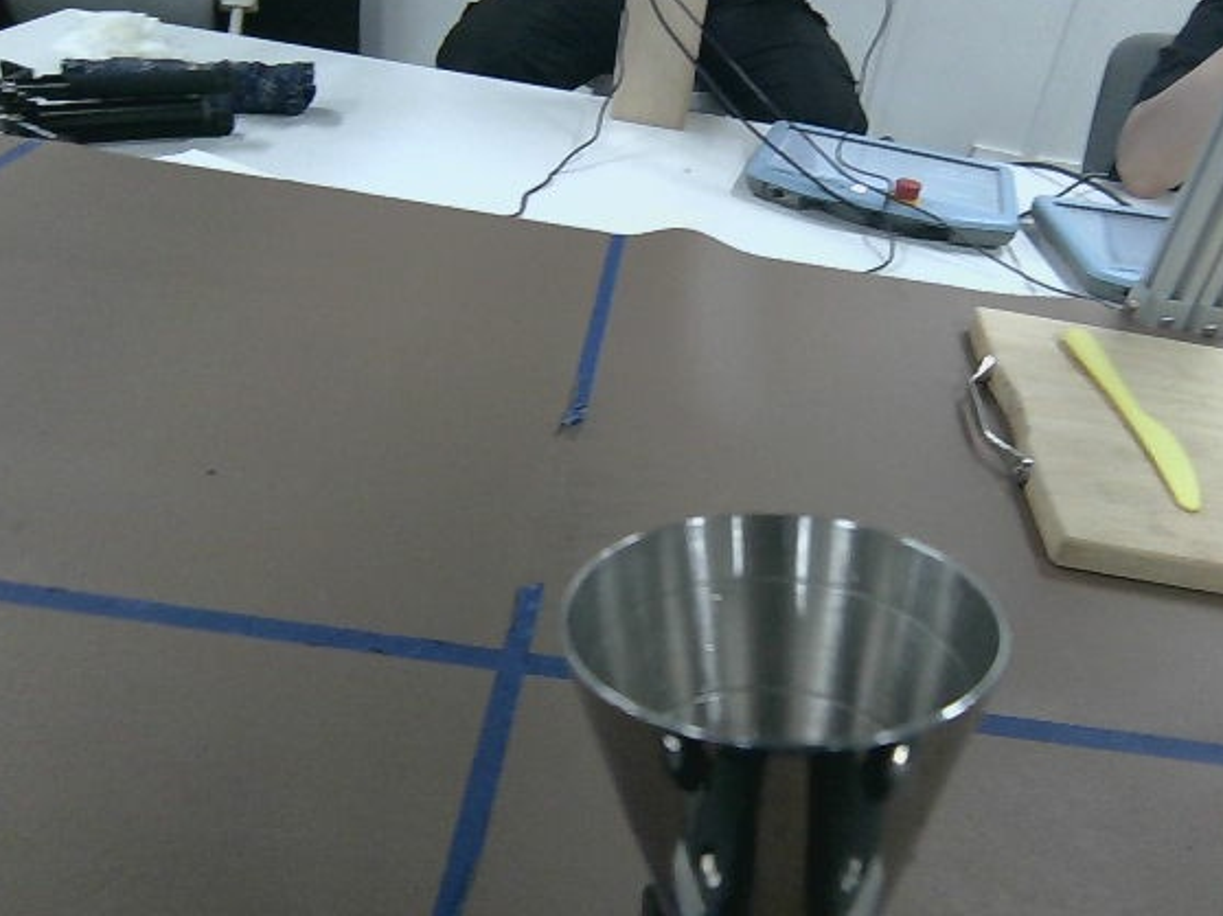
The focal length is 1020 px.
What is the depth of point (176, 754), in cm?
31.7
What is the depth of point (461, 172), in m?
1.048
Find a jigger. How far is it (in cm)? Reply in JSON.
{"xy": [787, 673], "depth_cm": 13.4}
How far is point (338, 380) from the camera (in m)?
0.508
